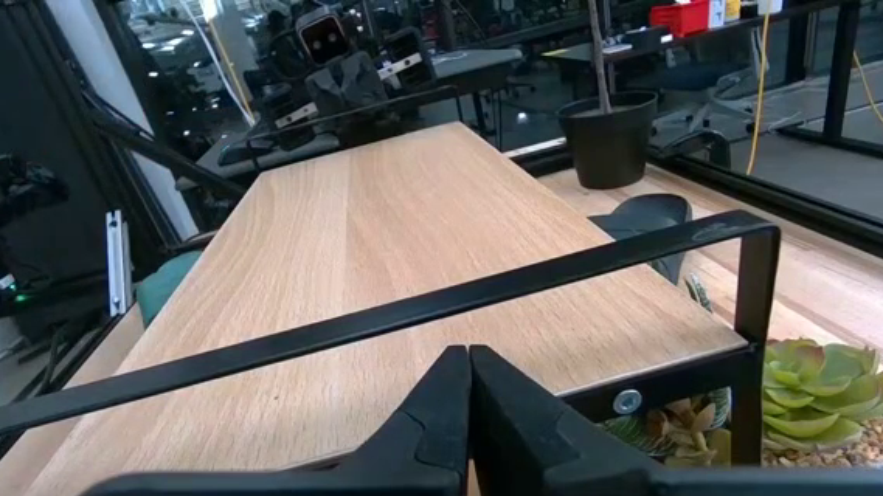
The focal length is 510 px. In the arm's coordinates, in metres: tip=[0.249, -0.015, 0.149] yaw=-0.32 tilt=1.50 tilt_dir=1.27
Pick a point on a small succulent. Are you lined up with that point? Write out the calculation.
Small succulent: at (827, 389)
Going straight down, the gripper lands at: (489, 436)
Offset right in the image ≈ 0.128 m
Offset up in the image ≈ 0.065 m
Image right, in the arm's axes = (cos(yaw), sin(yaw)) = (cos(-0.32), sin(-0.32)) = (0.949, -0.315)
Image up, in the arm's axes = (-sin(yaw), cos(yaw)) = (0.315, 0.949)
Move = offset right × image right + offset up × image up = 0.128 × (0.949, -0.315) + 0.065 × (0.315, 0.949) = (0.142, 0.021) m
Target = tip + move = (0.249, -0.015) + (0.142, 0.021) = (0.391, 0.006) m
Distance to move = √(0.142² + 0.021²) = 0.144 m
Lined up (within 0.02 m)? 0.144 ≥ 0.02, so no
